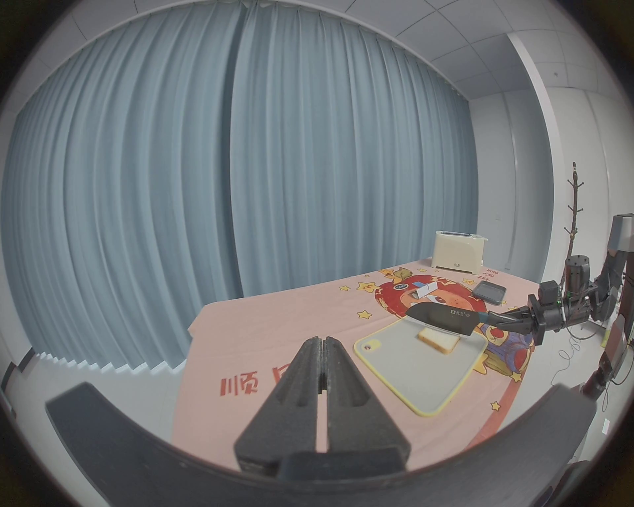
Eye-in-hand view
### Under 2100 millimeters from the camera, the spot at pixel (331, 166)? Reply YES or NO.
YES

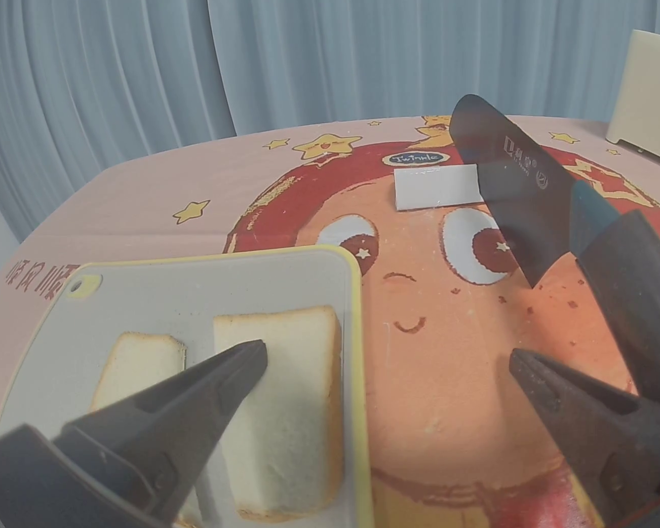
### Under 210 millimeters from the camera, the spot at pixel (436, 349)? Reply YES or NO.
YES

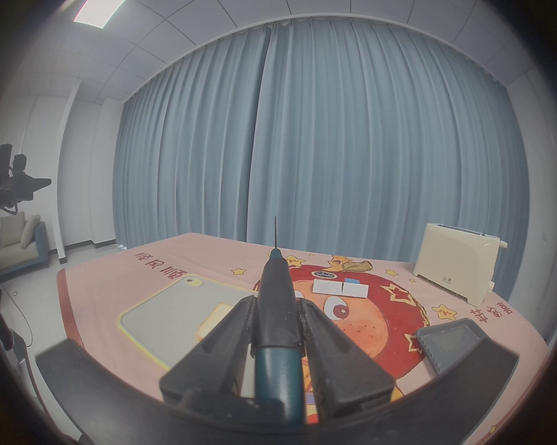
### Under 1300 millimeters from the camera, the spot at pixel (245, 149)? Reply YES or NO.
YES

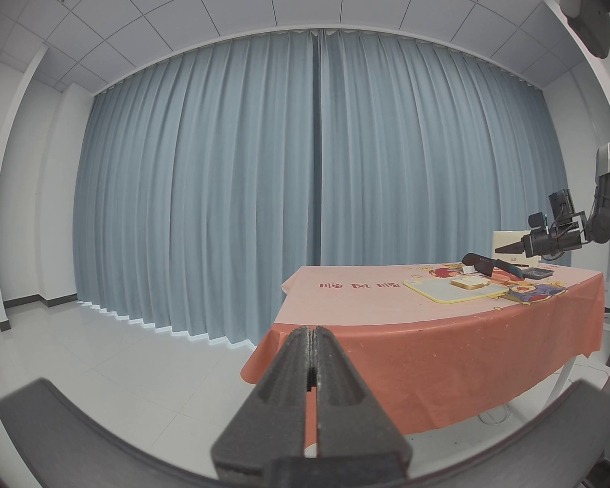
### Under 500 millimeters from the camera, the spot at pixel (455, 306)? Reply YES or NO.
YES

